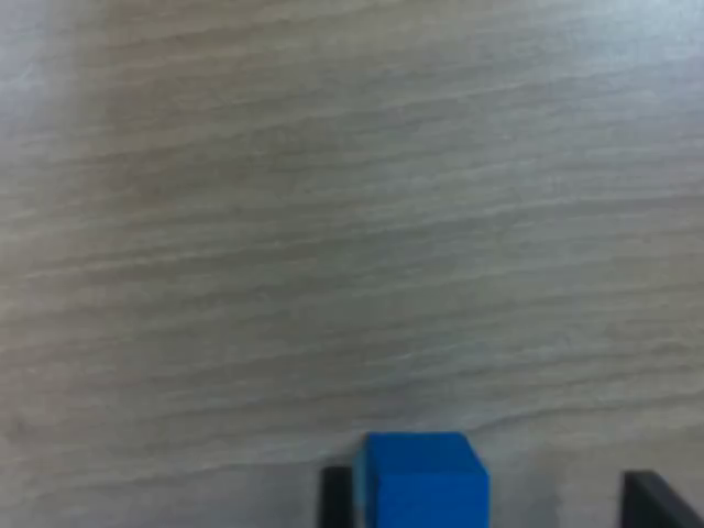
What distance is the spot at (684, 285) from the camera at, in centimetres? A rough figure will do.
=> 17 centimetres
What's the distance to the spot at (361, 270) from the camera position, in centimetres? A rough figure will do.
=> 17 centimetres
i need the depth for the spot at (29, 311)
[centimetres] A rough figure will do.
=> 17 centimetres
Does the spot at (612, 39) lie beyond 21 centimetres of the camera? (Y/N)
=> N
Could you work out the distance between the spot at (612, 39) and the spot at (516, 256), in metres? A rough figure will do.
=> 0.06 metres
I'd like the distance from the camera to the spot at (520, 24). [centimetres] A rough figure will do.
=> 16 centimetres
